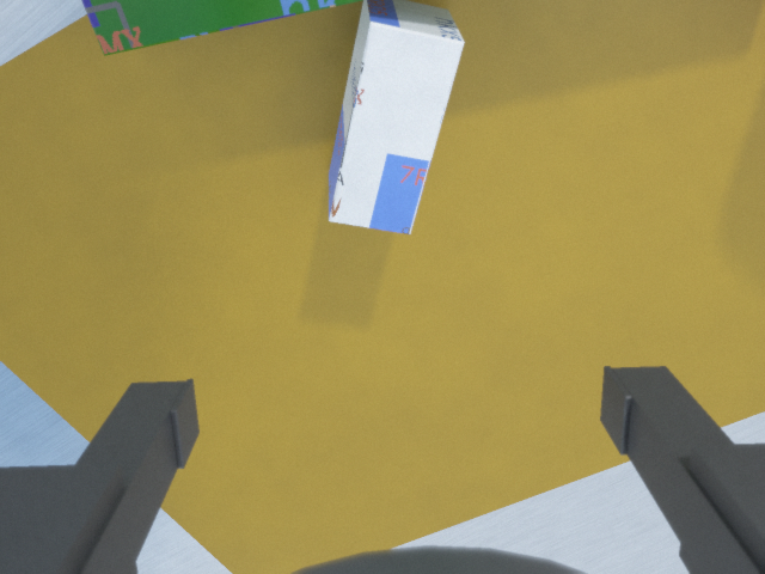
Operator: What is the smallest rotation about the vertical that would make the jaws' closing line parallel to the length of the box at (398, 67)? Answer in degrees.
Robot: About 76°
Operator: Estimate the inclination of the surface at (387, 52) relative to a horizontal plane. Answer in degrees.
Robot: About 0°
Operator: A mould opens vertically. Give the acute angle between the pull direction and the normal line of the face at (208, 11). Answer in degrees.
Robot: About 0°
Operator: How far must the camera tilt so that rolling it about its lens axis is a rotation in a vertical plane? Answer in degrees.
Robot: About 55°
